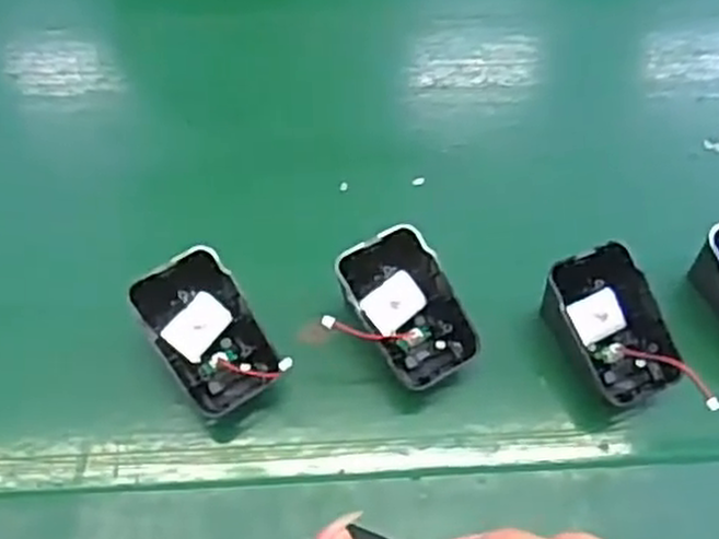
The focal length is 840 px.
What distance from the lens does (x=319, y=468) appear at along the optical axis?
367 millimetres

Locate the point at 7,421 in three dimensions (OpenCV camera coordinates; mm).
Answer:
(-196, 85, 468)

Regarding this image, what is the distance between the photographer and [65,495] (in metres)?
0.341

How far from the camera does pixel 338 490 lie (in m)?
0.351

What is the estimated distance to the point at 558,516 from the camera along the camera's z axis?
34.9 cm

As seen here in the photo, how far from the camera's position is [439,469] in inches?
14.40

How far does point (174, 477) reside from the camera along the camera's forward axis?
0.363m

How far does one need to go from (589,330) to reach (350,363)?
0.369 ft

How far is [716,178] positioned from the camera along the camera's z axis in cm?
46.4

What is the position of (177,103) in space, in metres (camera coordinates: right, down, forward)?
(-0.120, -0.110, 0.559)

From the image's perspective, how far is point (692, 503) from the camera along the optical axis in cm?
35.8

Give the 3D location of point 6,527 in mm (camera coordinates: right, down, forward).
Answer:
(-140, 103, 332)

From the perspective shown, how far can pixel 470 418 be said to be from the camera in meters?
0.381
